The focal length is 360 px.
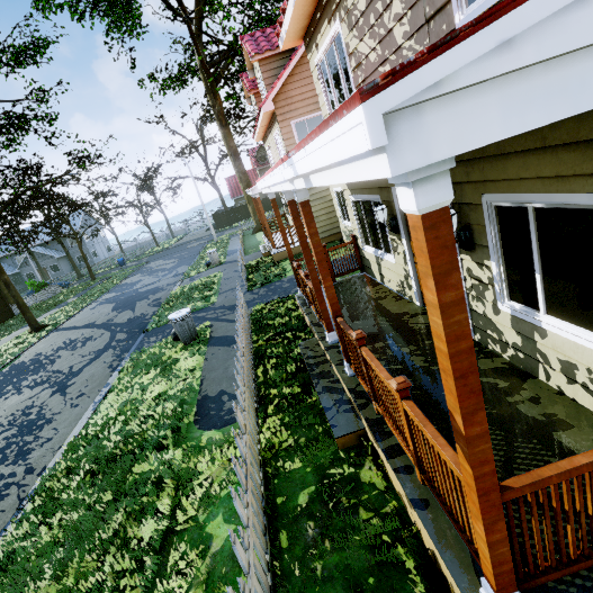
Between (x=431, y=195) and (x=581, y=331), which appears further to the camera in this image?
(x=581, y=331)

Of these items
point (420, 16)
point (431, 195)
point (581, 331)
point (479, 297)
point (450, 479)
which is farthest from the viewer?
point (479, 297)

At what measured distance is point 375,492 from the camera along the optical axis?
12.6 ft

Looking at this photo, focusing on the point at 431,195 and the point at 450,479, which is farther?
the point at 450,479

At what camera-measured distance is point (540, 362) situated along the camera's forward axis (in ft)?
13.5

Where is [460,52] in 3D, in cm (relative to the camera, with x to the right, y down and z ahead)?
(56, -84, 127)

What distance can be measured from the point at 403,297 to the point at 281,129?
1086 cm

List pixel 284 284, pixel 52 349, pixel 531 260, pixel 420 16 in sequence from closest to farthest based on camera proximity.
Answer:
pixel 531 260, pixel 420 16, pixel 284 284, pixel 52 349

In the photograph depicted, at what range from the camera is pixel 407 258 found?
6.61 meters

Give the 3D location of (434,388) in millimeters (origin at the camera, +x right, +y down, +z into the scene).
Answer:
(1692, 1136, 4540)

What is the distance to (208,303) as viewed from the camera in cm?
1381

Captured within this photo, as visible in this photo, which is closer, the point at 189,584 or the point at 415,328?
the point at 189,584

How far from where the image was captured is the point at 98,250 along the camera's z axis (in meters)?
61.5

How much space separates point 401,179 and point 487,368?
3.91m

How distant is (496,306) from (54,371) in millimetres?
13201

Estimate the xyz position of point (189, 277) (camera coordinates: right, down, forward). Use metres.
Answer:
(-6.42, -1.15, 21.13)

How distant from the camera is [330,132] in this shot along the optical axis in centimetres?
171

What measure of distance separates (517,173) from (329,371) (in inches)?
150

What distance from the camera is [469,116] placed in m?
1.36

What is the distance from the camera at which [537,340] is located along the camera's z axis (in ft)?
13.2

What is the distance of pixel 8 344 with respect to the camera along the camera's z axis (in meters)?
18.3

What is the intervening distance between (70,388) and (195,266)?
15.0 meters

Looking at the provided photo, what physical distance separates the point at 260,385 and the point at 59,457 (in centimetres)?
408
